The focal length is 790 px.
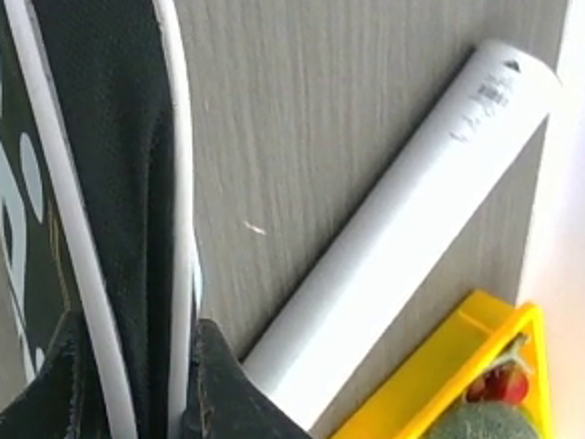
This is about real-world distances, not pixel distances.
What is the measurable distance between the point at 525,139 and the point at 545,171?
8.26 inches

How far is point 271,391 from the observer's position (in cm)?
54.2

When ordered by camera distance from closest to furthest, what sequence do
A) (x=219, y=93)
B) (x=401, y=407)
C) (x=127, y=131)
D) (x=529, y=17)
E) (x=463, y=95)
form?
(x=127, y=131) < (x=219, y=93) < (x=463, y=95) < (x=529, y=17) < (x=401, y=407)

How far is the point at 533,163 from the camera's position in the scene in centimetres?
75.4

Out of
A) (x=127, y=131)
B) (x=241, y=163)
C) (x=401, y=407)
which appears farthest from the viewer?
(x=401, y=407)

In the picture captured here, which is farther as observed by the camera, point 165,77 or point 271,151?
point 271,151

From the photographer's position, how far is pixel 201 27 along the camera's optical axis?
16.30 inches

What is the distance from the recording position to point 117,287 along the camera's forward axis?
0.407 ft

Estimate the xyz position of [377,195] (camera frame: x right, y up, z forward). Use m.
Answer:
(0.058, 0.017, 0.571)

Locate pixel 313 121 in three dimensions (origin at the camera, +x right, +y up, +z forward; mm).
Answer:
(12, 62, 512)

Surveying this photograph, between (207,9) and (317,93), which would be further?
(317,93)

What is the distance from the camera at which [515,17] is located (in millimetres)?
618

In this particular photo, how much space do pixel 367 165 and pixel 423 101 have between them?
0.202 feet

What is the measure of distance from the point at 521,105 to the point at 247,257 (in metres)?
0.211

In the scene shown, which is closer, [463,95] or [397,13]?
[397,13]

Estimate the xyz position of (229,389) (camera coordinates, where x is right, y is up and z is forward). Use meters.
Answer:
(-0.009, -0.023, 0.107)

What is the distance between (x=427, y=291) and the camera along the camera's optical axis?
0.724m

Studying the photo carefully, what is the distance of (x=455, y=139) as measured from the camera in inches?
22.00

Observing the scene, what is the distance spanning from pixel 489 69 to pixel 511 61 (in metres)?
0.015

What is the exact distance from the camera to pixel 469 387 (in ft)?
2.459

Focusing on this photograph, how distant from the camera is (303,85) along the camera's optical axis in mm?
489

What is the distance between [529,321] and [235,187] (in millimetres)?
386

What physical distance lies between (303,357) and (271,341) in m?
0.026
